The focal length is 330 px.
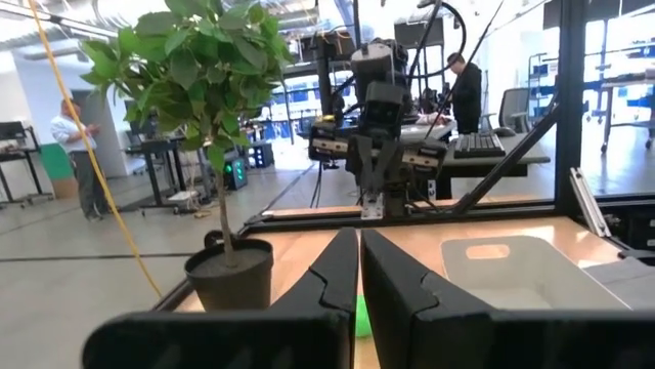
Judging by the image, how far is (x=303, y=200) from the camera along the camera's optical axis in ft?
11.33

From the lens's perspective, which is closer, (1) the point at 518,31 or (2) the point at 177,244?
(2) the point at 177,244

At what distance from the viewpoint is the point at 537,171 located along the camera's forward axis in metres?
1.01

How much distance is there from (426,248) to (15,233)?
5462 mm

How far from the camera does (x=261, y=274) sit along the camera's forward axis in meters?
0.43

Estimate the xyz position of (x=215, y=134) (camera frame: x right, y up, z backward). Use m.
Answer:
(-0.137, 0.063, -0.394)

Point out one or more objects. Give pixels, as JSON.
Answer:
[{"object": "green fruit", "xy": [360, 315]}]

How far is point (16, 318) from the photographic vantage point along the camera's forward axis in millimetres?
2177

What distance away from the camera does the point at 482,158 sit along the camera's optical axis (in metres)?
1.03

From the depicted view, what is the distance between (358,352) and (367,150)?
0.797ft

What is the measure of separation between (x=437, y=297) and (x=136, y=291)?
2.79 m

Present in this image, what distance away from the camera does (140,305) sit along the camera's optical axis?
2.15 meters

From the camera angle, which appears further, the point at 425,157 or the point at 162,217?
the point at 162,217

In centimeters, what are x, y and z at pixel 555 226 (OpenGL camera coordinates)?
(45.1, -7.7, -65.8)

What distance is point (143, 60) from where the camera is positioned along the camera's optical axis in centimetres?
37.1

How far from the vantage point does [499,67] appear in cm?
388.7

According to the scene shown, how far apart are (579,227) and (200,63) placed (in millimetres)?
719
